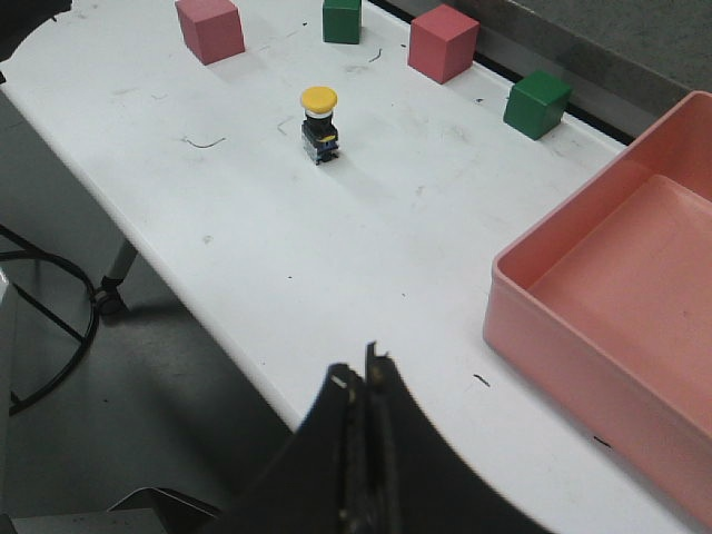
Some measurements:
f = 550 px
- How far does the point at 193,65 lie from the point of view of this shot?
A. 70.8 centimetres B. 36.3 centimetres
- A
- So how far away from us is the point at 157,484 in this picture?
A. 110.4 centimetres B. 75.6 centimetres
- A
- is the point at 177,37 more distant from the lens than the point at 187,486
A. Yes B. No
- B
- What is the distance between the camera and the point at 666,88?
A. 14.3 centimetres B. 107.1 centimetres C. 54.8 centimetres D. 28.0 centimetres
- C
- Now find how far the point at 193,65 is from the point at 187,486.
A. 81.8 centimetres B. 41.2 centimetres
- A
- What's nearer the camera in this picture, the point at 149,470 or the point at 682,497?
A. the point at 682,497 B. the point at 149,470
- A
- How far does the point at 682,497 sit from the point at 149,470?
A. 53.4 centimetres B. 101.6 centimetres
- B
